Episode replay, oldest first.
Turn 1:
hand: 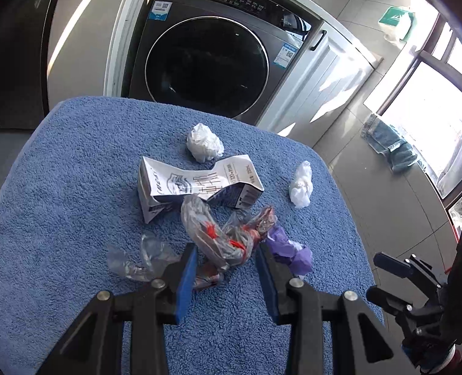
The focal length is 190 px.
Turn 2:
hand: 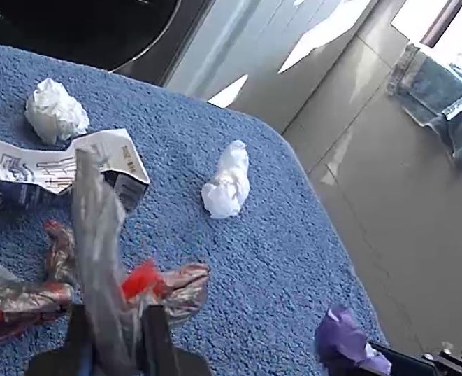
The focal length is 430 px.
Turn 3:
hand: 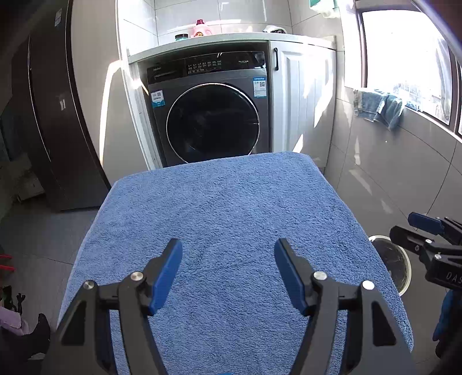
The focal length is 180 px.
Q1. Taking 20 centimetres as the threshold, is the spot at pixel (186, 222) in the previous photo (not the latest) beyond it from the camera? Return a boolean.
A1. True

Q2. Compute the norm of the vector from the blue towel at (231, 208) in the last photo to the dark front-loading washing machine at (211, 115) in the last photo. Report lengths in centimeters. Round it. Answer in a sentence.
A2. The distance is about 63 centimetres.

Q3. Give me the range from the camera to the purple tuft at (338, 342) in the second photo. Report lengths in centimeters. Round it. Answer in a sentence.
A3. I'd estimate 23 centimetres.

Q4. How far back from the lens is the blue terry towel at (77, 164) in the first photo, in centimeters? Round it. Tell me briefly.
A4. Close to 17 centimetres.

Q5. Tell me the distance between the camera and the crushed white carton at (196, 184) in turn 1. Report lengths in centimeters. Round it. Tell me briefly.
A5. 18 centimetres.

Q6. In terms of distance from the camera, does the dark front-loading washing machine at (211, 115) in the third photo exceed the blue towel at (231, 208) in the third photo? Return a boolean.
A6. True

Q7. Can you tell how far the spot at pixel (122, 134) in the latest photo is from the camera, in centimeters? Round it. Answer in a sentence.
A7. It's 77 centimetres away.

